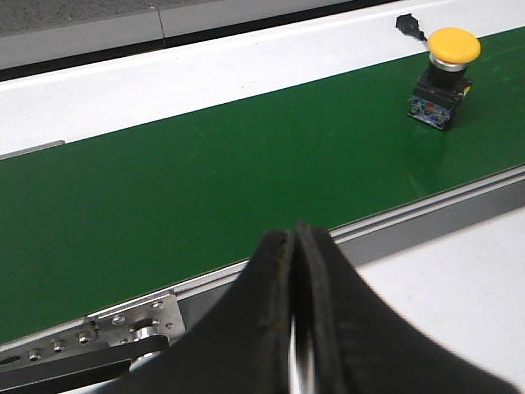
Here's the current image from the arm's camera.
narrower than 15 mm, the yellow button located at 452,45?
no
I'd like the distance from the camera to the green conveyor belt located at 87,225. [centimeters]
34.4 cm
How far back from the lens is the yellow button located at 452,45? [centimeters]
35.4 cm
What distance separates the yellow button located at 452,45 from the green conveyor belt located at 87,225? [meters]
0.288 m
